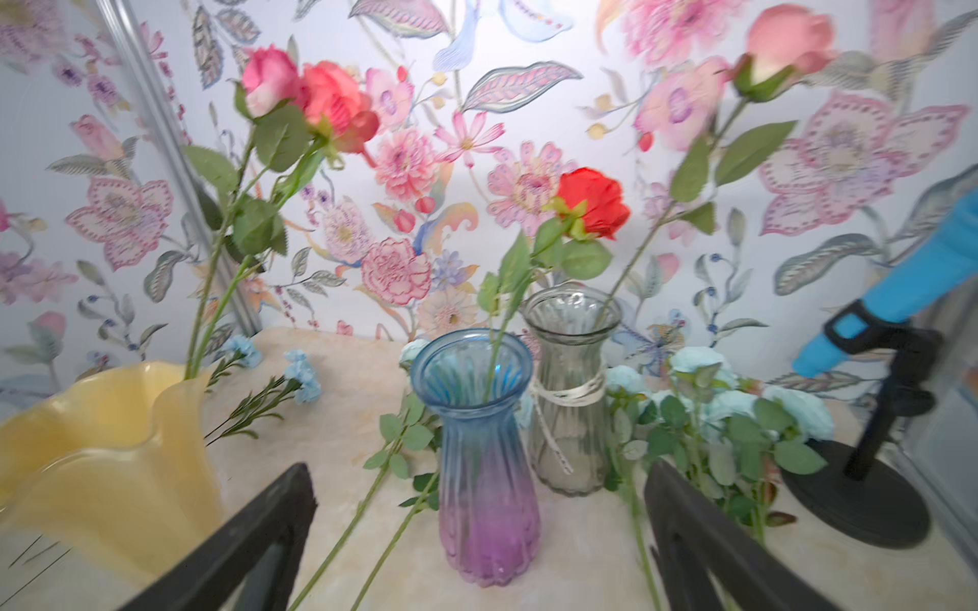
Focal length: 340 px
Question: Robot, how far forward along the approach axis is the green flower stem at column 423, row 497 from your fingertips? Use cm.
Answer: 19.3 centimeters.

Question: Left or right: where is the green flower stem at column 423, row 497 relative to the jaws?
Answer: Left.

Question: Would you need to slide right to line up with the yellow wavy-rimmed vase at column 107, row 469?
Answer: No.

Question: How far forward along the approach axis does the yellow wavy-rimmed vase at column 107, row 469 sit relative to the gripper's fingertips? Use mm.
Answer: 93 millimeters.

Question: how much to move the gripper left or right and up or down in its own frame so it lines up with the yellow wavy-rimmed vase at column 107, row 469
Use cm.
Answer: 25.4 centimeters left; 11.7 centimeters down.

